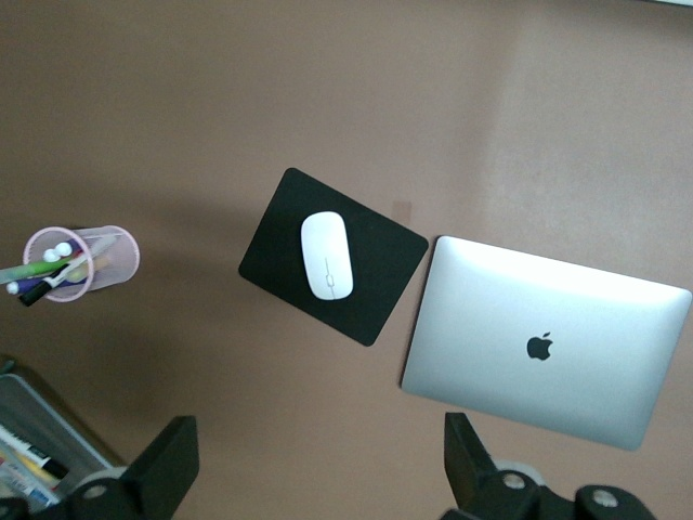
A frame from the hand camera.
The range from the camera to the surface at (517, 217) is 50.5 centimeters.
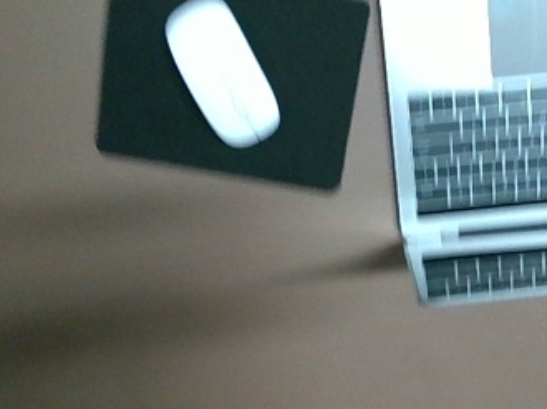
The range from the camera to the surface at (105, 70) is 54.7 centimeters.
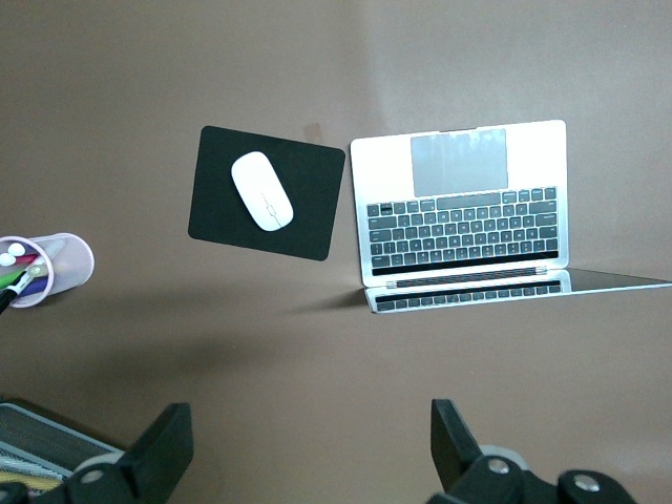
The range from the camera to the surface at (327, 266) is 59.7 centimeters.
